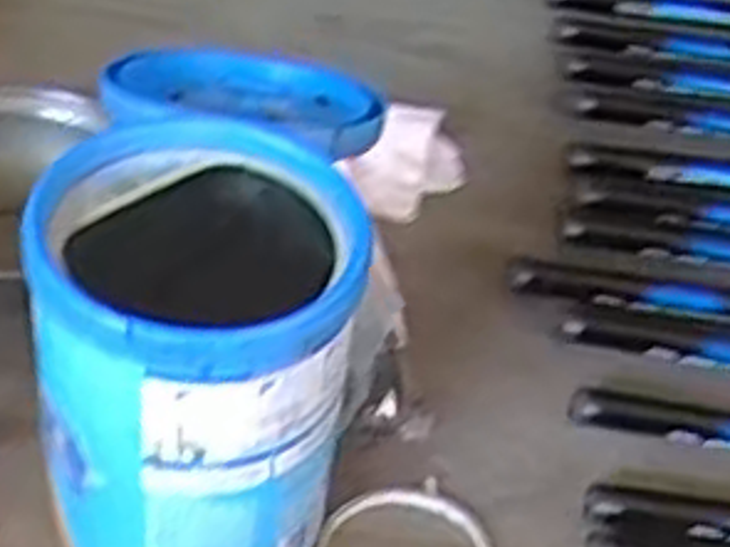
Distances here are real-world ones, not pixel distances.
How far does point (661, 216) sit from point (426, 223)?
0.14 metres

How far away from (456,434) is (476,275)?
0.388 ft

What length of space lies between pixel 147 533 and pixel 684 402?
1.006 ft

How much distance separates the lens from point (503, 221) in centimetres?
80.4

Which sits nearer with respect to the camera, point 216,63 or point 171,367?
point 171,367

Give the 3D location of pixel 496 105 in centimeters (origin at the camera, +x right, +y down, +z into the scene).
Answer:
(8.3, -10.6, 88.4)

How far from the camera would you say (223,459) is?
0.53 metres

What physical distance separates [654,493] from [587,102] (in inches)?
12.19

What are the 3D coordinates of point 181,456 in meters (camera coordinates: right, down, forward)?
(-0.069, 0.069, 0.523)

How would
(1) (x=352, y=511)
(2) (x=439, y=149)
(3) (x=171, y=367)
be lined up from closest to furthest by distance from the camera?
(3) (x=171, y=367), (1) (x=352, y=511), (2) (x=439, y=149)

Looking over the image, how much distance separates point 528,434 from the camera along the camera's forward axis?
68.7 centimetres

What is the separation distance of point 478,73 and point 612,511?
0.36 metres

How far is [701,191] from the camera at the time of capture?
0.84 meters

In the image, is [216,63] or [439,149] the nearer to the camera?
[216,63]

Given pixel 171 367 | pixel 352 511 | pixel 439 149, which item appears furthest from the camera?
pixel 439 149

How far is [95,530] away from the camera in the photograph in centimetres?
57.7

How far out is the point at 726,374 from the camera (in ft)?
2.42

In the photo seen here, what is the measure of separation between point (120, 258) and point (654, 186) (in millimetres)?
358

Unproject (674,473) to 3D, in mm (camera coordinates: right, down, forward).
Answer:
(153, 99, 682)

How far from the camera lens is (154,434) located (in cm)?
51.5

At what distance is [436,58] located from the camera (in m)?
0.91

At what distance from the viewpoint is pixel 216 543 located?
55.9 cm
